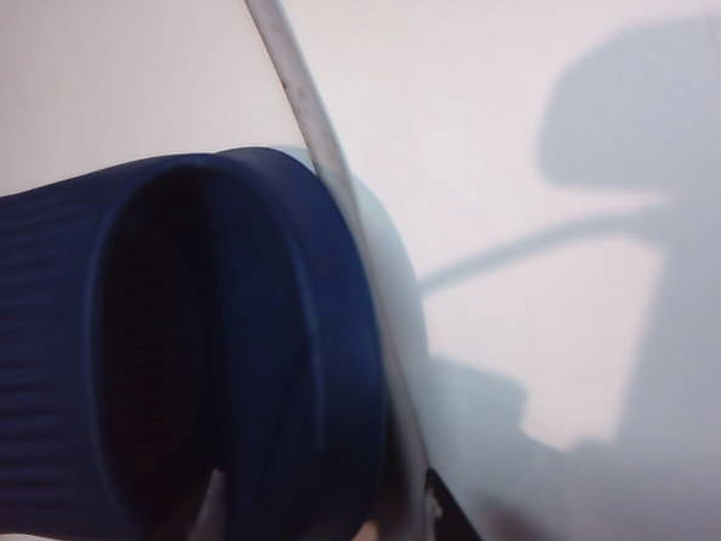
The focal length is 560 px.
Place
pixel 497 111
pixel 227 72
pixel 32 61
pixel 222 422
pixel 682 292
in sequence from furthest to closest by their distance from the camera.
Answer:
1. pixel 32 61
2. pixel 227 72
3. pixel 222 422
4. pixel 497 111
5. pixel 682 292

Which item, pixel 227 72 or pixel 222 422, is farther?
pixel 227 72

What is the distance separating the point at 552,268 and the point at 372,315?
0.132 feet

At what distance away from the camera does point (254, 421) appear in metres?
0.134

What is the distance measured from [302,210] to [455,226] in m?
0.035

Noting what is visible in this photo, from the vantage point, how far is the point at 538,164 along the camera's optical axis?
4.38 inches

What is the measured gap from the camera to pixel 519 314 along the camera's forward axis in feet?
0.373

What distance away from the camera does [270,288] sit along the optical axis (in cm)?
13.1

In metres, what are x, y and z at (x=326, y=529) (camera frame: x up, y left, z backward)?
(-0.056, 0.007, -0.122)

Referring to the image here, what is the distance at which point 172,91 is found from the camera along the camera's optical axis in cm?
20.9

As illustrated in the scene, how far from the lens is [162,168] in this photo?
0.451 feet

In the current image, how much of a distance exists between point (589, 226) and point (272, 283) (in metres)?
0.070

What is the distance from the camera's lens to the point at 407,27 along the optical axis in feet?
0.442

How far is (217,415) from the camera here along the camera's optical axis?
14.6 cm

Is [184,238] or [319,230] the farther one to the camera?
[184,238]

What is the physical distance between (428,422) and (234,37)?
136 millimetres

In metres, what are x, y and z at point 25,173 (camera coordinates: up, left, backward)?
(0.053, 0.183, -0.311)
